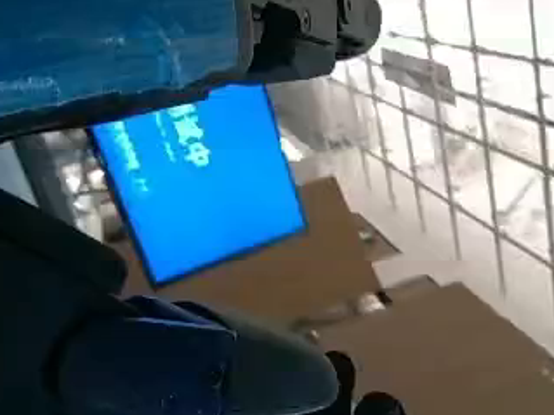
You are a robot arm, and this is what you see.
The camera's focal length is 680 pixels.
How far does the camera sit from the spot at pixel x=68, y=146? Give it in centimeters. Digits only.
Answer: 127.2
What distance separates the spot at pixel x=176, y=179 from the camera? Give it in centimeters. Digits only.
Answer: 125.7
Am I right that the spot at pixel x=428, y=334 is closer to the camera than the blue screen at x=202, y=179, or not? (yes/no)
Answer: No.
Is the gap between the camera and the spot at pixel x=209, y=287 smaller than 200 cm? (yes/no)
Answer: No.
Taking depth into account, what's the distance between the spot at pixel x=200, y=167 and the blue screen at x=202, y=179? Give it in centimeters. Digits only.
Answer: 2.3
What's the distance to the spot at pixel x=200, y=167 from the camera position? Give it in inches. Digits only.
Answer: 49.8
